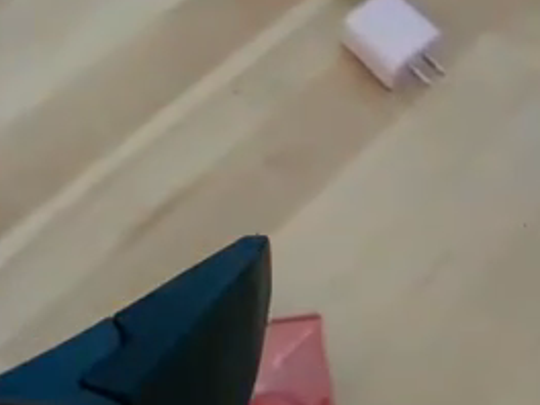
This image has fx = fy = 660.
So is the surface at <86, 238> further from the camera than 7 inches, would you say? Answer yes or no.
yes
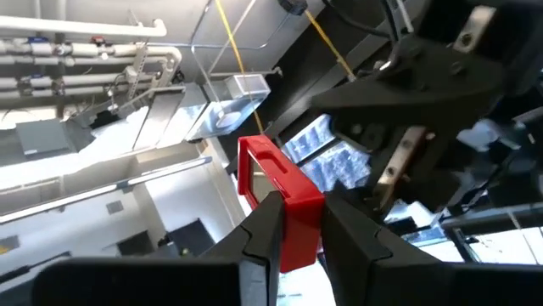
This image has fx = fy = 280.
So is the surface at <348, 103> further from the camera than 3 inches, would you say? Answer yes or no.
yes
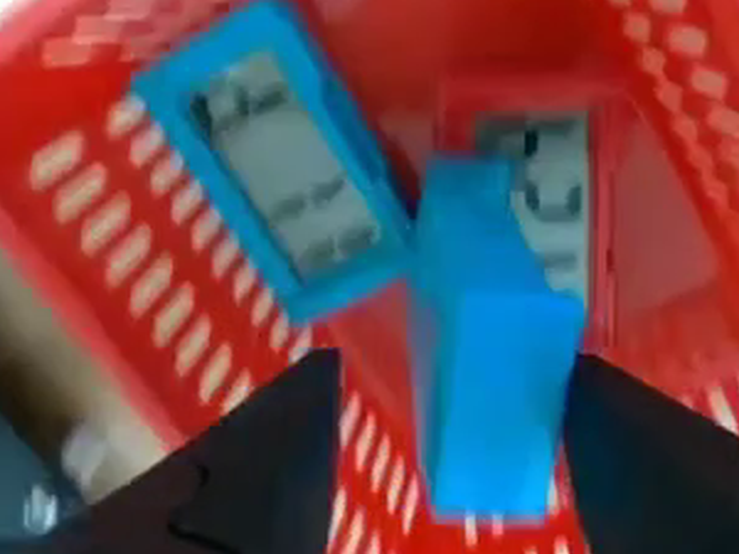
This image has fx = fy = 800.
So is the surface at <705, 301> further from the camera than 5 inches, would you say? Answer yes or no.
yes
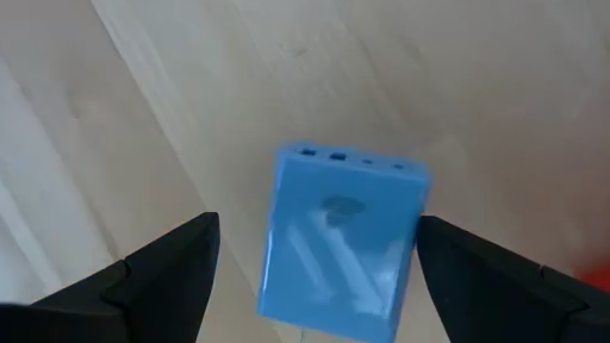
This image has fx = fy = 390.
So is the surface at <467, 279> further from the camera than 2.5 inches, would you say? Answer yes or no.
yes
